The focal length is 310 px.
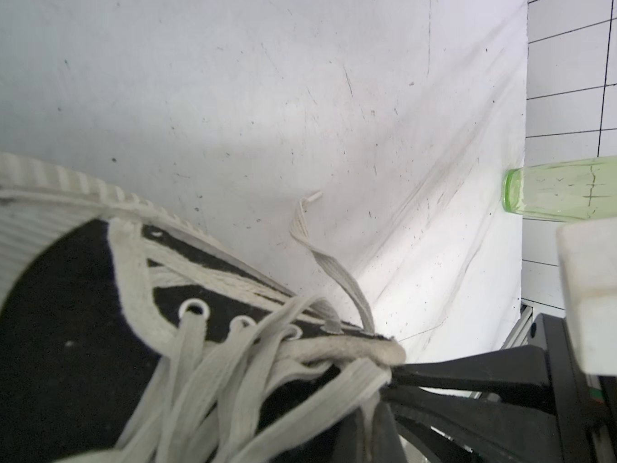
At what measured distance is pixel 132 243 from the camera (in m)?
0.11

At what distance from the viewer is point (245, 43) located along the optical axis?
0.16 metres

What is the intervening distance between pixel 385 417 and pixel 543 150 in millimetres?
563

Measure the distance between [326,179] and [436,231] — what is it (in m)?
0.15

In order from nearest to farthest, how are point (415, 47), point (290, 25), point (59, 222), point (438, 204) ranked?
point (59, 222)
point (290, 25)
point (415, 47)
point (438, 204)

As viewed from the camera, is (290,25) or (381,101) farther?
(381,101)

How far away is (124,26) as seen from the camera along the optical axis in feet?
0.43

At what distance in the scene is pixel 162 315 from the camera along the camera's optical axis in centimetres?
10.2

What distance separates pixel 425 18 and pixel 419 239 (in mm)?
176

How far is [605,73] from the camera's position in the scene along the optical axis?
382 millimetres

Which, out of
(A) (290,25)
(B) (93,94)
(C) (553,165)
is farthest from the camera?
(C) (553,165)

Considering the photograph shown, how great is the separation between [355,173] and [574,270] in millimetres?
162

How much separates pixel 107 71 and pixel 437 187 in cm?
25.5

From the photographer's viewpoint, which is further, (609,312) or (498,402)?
(498,402)

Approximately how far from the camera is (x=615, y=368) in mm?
60

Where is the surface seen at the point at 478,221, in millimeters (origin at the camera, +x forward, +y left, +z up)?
(357, -215, 12)

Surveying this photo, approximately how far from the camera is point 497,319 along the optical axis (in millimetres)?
438

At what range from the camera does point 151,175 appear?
0.14 metres

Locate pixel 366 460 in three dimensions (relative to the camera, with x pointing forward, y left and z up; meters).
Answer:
(0.070, -0.014, -0.051)

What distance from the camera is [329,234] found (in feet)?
0.68

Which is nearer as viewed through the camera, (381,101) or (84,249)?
(84,249)

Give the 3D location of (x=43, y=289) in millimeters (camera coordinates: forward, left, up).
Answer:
(101, 74, -16)

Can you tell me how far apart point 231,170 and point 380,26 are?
151 millimetres
